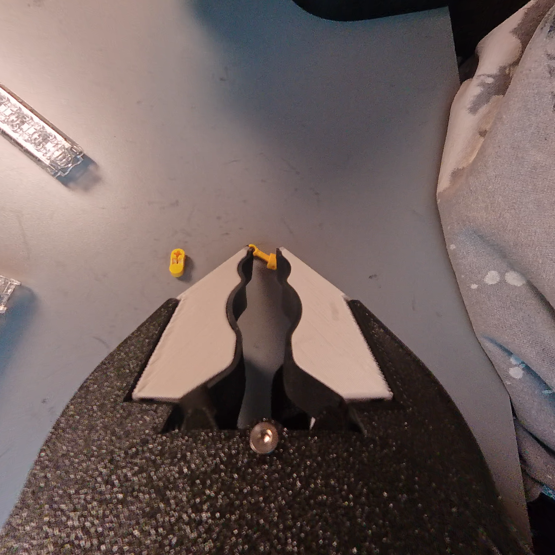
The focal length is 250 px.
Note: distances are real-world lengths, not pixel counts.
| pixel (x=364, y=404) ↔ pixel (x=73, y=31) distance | 27.5 cm |
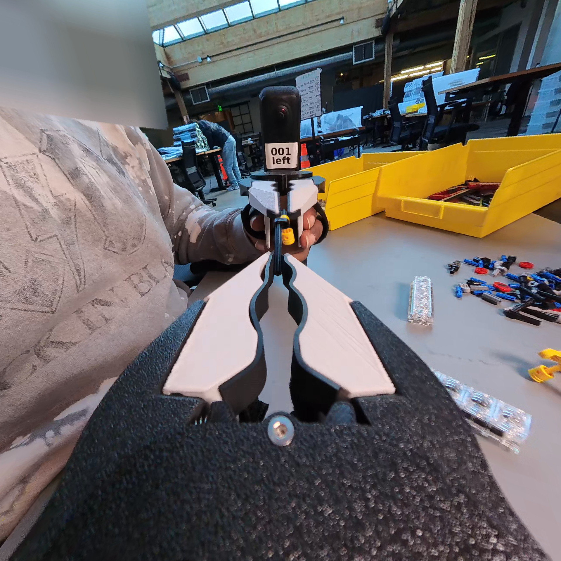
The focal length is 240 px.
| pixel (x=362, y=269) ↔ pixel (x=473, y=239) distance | 18.8 cm |
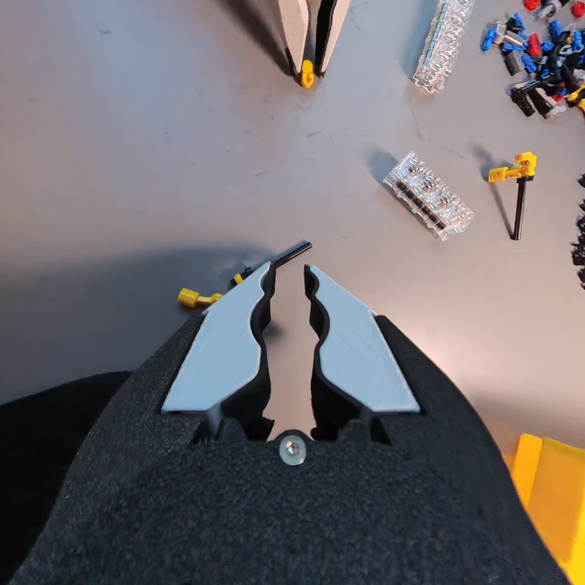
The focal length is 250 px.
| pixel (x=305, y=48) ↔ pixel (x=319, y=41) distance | 1.7 cm |
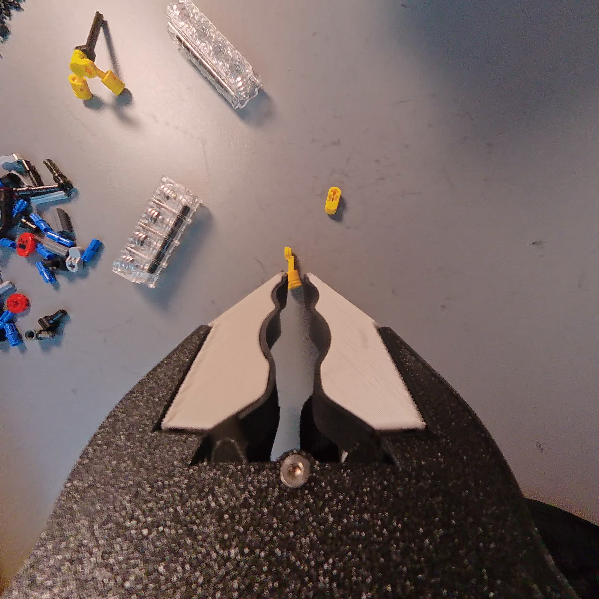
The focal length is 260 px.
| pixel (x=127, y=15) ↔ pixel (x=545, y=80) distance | 27.9 cm |
